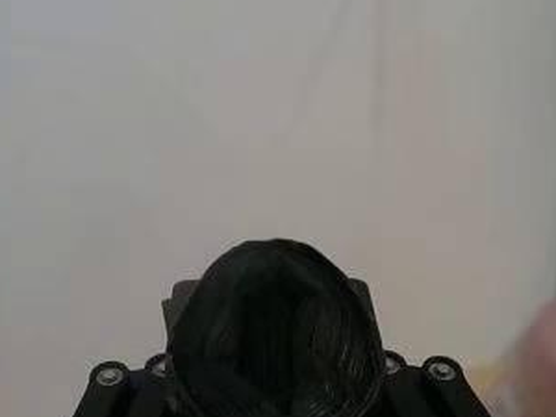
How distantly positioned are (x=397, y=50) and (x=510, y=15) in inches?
7.43

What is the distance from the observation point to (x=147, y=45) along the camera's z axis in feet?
1.00

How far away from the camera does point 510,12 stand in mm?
610

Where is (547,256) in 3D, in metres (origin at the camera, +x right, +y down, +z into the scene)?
(0.277, 0.050, 0.761)

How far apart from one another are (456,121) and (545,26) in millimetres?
192

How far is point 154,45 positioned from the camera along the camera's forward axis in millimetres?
308

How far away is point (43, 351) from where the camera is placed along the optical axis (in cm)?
27.4

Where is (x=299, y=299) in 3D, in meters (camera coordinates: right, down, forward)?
(0.004, 0.018, 0.144)

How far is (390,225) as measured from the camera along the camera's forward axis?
491 millimetres

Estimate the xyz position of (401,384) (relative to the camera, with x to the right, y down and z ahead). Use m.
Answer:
(0.025, 0.036, 0.148)

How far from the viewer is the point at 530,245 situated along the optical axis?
0.72m

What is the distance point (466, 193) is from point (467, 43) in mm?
115

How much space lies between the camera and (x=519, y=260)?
0.70 metres

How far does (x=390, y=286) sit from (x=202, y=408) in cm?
38.5

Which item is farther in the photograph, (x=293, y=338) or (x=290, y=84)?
(x=290, y=84)

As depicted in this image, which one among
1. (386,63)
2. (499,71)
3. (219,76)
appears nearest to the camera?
(219,76)

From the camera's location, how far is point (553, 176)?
74.6cm

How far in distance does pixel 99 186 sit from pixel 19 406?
0.296 feet

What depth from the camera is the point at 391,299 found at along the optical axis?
505mm

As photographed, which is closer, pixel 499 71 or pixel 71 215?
pixel 71 215

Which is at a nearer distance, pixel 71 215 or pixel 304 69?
pixel 71 215

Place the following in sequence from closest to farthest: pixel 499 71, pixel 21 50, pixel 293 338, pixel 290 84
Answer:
pixel 293 338 → pixel 21 50 → pixel 290 84 → pixel 499 71

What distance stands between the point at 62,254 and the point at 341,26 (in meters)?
0.22
